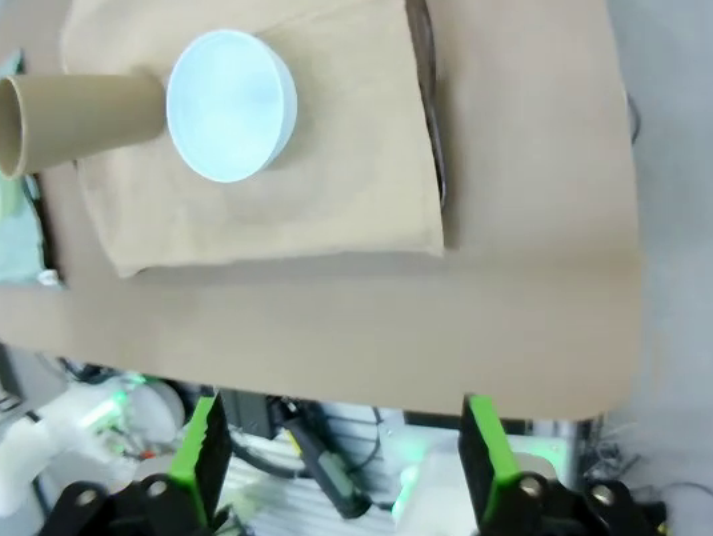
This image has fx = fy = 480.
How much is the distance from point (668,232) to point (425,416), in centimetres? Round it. Approximately 86 centimetres.
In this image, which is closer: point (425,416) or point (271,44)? Going with point (271,44).
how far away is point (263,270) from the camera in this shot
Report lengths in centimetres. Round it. Depth: 44 centimetres.
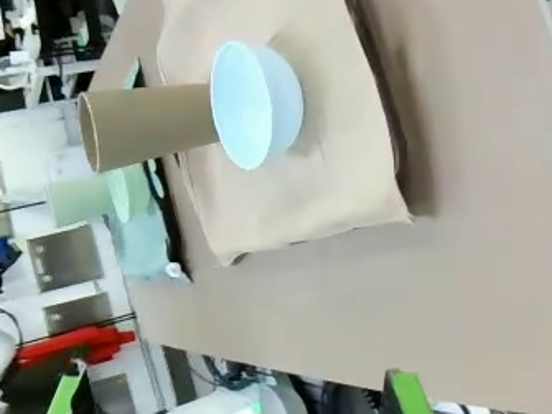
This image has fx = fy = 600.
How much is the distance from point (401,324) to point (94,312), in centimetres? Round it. Approximately 440 centimetres.
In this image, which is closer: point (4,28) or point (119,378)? Going with point (4,28).
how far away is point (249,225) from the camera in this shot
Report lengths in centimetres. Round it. Depth: 65 centimetres.
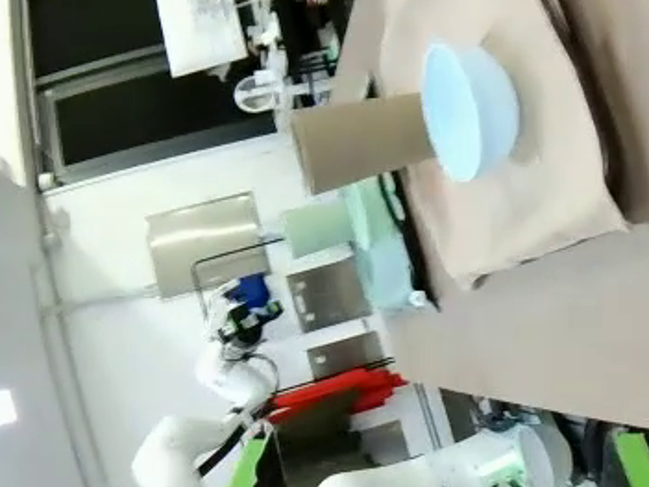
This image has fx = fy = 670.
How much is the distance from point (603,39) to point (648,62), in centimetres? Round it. Approximately 5 centimetres.
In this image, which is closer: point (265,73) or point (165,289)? Going with point (265,73).
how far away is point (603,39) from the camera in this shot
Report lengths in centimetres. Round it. Depth: 39 centimetres.
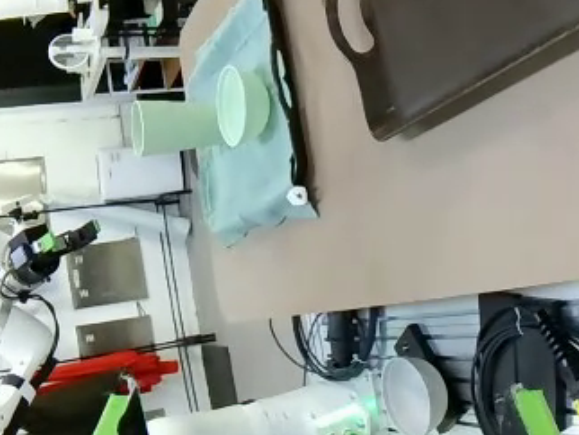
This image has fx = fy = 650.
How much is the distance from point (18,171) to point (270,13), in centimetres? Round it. Approximately 385 centimetres.
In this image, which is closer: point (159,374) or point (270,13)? Going with point (270,13).
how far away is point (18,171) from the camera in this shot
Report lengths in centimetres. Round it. Depth: 422 centimetres.
